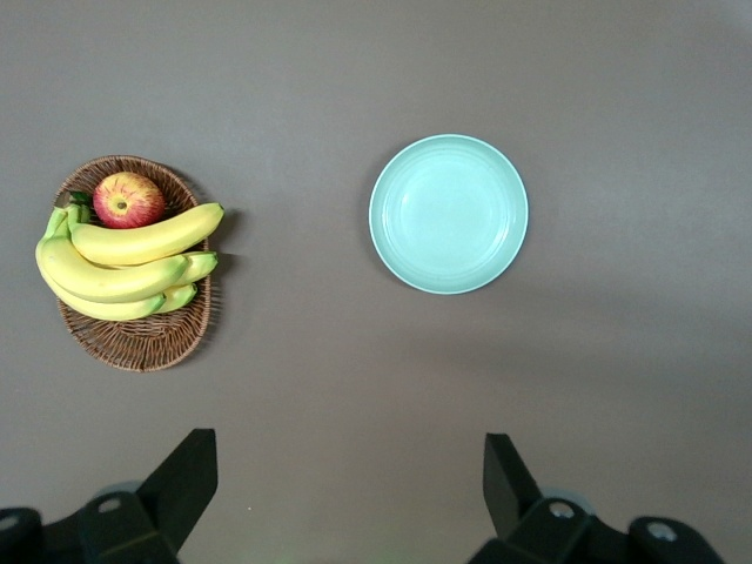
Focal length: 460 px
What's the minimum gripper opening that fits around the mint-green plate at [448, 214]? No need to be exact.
Approx. 198 mm.
